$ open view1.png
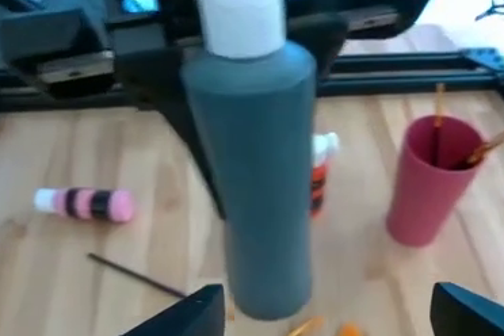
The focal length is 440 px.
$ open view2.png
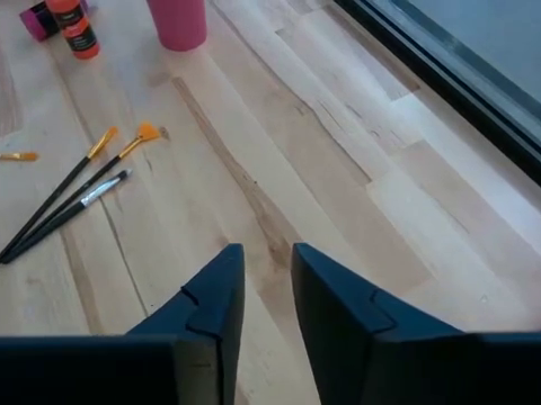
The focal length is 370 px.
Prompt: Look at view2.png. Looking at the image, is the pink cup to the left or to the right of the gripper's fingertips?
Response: left

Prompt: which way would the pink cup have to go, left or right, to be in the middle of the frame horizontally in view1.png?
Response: left

